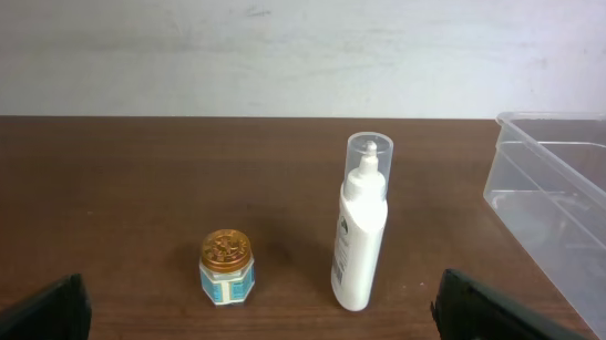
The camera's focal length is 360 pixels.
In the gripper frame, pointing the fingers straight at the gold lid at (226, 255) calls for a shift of 3.0 cm left and 11.0 cm down.
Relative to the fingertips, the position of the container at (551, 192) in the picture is higher.
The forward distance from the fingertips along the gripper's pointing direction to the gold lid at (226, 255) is 14.4 cm.
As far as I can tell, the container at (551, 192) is 31.1 cm from the camera.
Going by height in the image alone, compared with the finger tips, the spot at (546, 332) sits lower.
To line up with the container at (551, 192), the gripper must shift right.
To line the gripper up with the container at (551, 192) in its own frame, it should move 24.9 cm right and 8.7 cm down.
